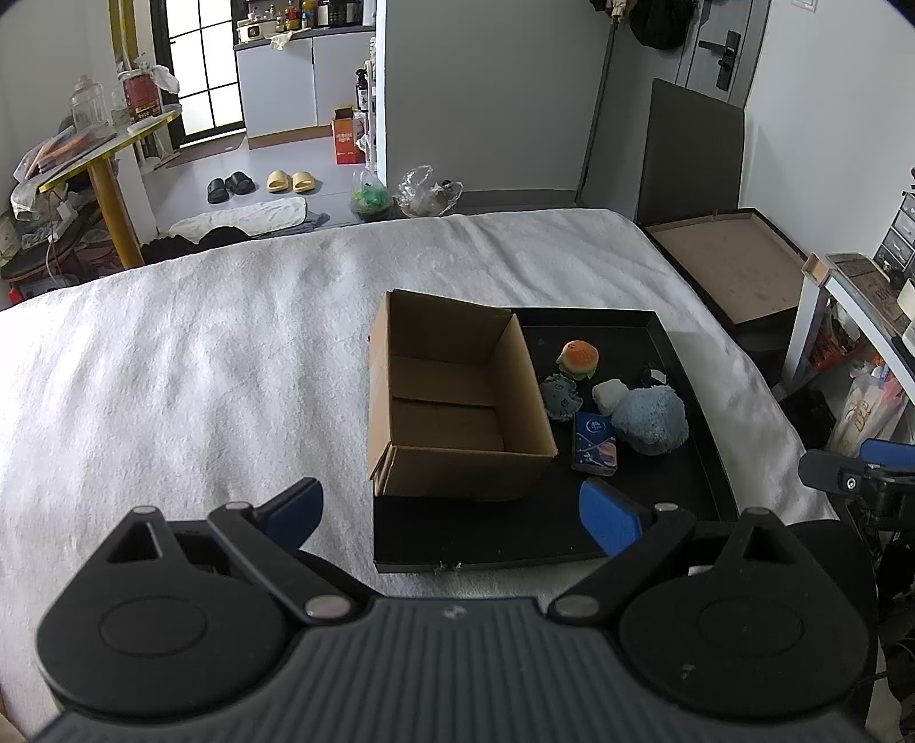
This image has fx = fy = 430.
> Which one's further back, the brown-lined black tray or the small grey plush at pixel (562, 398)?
The brown-lined black tray, by depth.
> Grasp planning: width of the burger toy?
About 47 mm across.
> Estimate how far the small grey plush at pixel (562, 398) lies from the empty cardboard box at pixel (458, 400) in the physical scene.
Looks like 116 mm.
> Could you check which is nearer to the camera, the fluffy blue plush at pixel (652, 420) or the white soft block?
The fluffy blue plush is the nearer one.
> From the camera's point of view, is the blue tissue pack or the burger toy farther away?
Looks like the burger toy.
